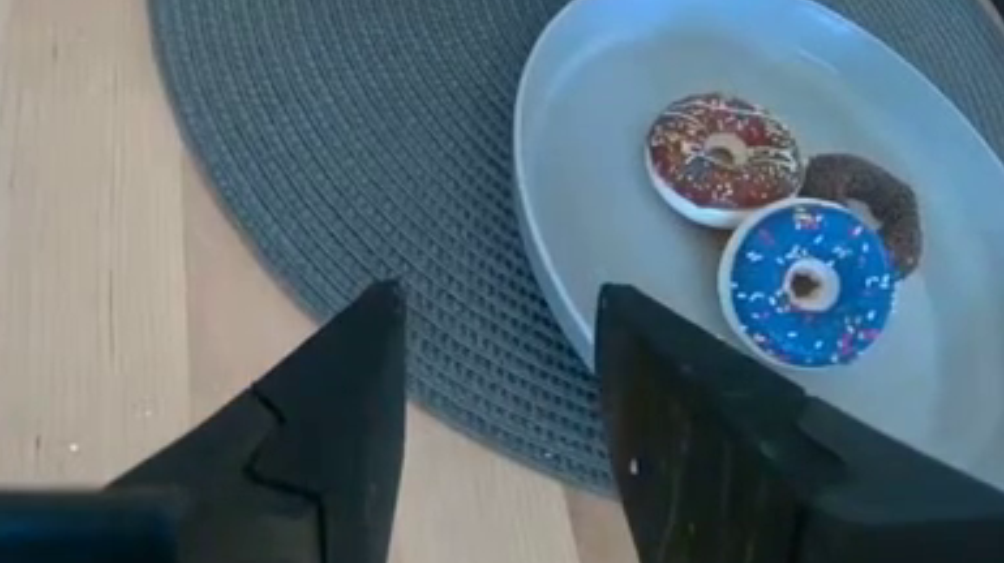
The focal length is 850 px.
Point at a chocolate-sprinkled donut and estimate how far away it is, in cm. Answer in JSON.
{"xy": [846, 181], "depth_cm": 27.2}
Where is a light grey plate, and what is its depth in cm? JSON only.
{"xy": [671, 32], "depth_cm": 31.5}
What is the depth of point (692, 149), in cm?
26.4
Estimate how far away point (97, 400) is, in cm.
19.8
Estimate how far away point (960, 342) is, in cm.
27.8
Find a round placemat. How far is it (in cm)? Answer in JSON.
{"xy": [353, 6], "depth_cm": 28.3}
